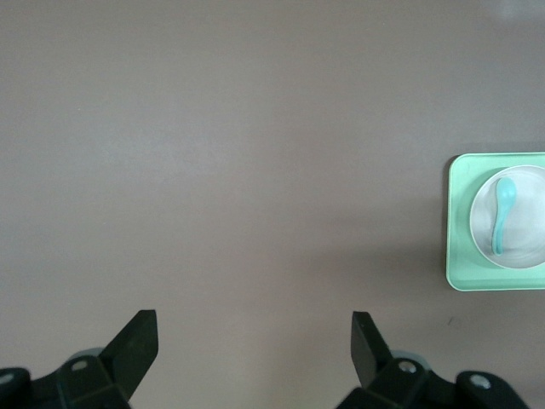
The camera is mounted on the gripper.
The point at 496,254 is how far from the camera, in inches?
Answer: Looks like 24.8 in.
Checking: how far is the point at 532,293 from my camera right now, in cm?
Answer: The point at 532,293 sits about 65.4 cm away.
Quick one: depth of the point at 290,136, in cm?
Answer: 62.2 cm from the camera.
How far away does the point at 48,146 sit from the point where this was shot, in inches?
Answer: Somewhere near 24.3 in.
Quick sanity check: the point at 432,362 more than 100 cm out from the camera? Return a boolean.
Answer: False
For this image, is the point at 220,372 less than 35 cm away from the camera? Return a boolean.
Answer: False
